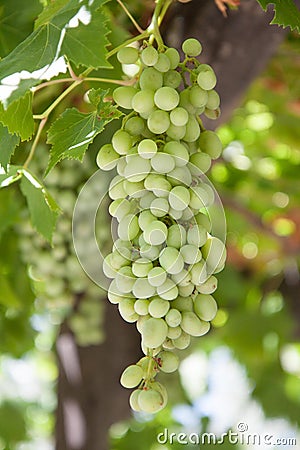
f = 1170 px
Prompt: Could you tell me how long the green grape located at 214,253 is in the real world (centimetres)?
Response: 2

Prompt: How far back from the lens is the grape bunch located at 163,209 (centimetres)?
Response: 78

Prompt: How far into the scene is the grape leaf located at 79,129, counting from the camera (centimetres)?
Response: 85

Prompt: Please, the length of the grape bunch located at 163,209 (centimetres)?
Response: 24

